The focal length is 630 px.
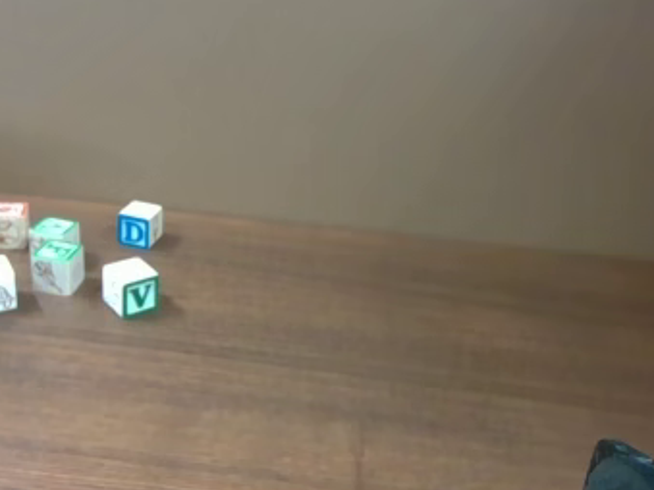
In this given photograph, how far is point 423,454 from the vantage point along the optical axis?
0.364 metres

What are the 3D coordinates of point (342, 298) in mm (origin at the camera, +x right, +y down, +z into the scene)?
(12, 43, 510)

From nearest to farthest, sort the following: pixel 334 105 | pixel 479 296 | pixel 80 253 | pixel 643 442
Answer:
pixel 643 442
pixel 80 253
pixel 479 296
pixel 334 105

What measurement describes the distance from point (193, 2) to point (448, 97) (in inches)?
9.66

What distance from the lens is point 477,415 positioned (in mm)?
402

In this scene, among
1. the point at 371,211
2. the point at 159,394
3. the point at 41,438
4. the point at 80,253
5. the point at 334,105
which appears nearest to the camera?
the point at 41,438

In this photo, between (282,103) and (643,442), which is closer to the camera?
(643,442)

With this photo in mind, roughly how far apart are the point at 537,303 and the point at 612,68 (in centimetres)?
22.8

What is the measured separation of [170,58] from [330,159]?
17.6cm

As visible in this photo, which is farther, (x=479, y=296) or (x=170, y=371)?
(x=479, y=296)

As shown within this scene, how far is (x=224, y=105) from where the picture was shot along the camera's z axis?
57.9 centimetres

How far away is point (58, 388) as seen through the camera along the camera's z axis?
0.363 m

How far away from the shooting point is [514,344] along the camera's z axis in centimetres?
48.6

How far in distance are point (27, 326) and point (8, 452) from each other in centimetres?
11.6

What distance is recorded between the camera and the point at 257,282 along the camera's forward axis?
513mm

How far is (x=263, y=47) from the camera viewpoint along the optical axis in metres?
0.558

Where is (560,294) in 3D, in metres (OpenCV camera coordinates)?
(0.208, 0.044, 0.576)

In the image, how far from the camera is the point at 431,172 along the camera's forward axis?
620 mm

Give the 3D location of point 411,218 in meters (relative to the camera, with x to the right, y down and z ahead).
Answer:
(0.085, -0.026, 0.642)

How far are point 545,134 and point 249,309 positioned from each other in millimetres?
336

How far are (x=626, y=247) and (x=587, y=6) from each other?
252mm

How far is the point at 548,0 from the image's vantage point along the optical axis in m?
0.555
